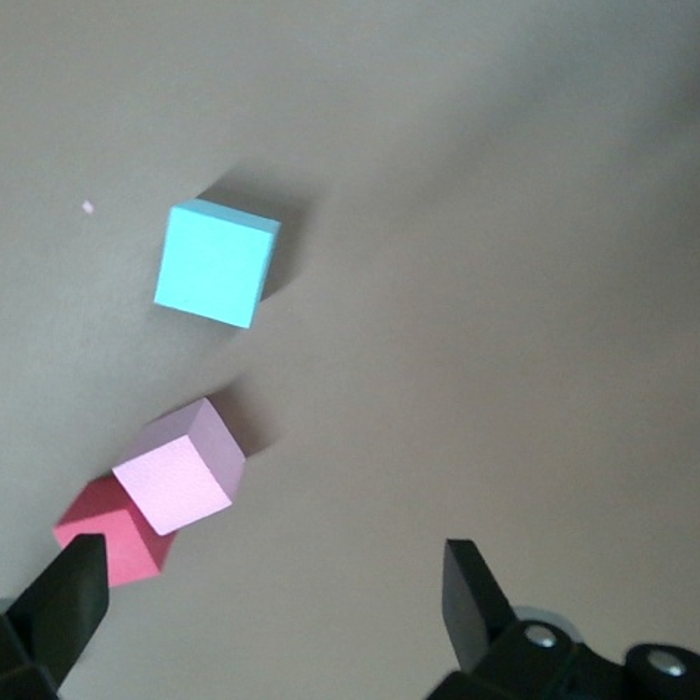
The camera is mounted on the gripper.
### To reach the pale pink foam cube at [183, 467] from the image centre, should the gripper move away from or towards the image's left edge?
Towards

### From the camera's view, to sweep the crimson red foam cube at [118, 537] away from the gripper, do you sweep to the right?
No

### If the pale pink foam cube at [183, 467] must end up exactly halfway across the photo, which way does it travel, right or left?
Right

